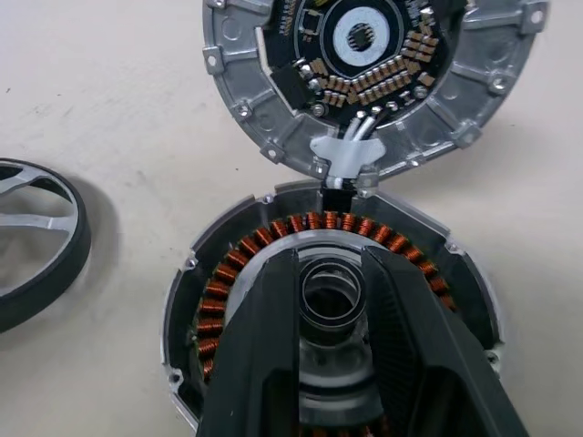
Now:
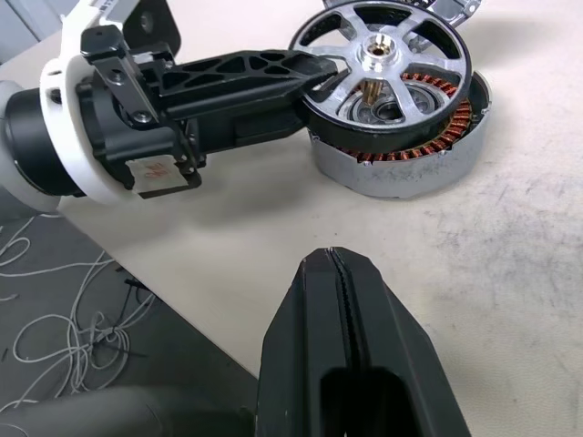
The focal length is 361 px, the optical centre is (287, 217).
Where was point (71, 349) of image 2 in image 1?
out of view
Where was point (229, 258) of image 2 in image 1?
out of view
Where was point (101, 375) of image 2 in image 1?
out of view
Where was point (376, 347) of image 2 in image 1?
on the gripper
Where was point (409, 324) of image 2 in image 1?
on the gripper
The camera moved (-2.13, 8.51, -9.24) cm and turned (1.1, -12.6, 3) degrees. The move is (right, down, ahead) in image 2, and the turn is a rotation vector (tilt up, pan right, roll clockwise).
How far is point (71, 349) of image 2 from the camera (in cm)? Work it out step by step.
Same point in image 1: out of view, so can't triangulate
Depth ≈ 106.1 cm
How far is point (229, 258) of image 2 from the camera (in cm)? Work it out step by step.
Same point in image 1: out of view, so can't triangulate
Depth ≈ 19.1 cm
